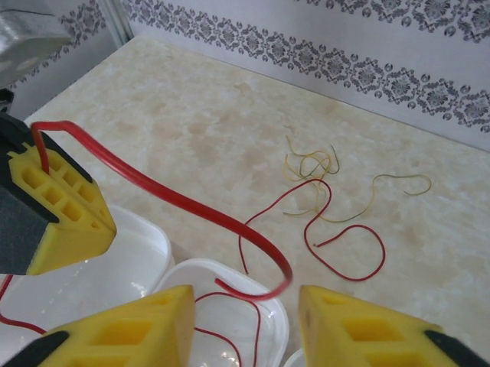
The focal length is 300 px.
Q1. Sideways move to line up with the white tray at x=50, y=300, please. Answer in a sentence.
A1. To line the gripper up with the white tray at x=50, y=300, it needs to move 273 millimeters to the left.

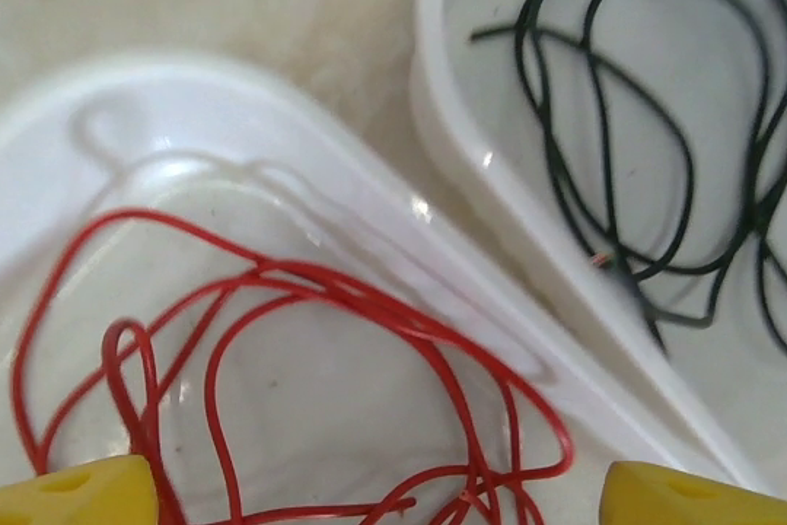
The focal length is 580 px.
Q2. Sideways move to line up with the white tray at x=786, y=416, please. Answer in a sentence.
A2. To line the gripper up with the white tray at x=786, y=416, it needs to move 151 millimeters to the right.

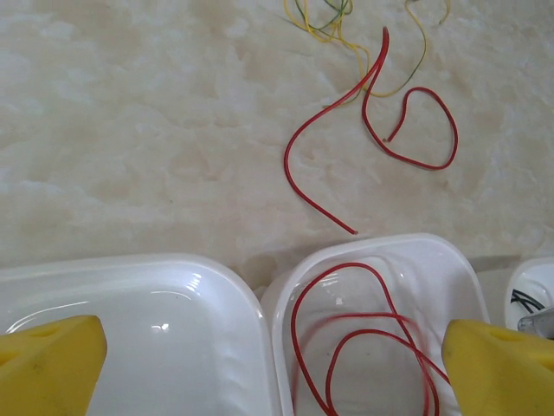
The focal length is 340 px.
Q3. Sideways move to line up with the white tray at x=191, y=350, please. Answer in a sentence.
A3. To line the gripper up with the white tray at x=191, y=350, it needs to move 53 millimeters to the left.

